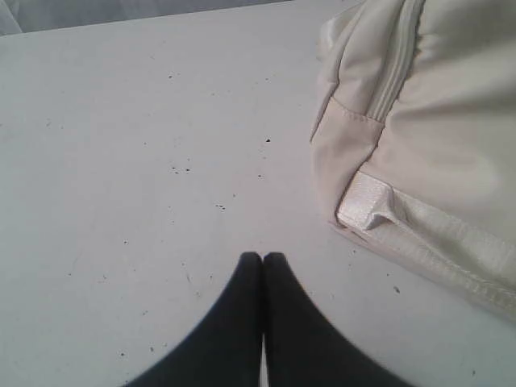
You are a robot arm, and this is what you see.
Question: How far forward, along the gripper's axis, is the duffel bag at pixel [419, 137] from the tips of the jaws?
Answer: Approx. 15.3cm.

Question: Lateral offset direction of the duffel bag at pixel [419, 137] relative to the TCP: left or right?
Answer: Right!

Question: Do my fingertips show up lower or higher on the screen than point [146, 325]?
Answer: Higher.

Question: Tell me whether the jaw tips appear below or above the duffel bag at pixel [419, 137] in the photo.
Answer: Below.

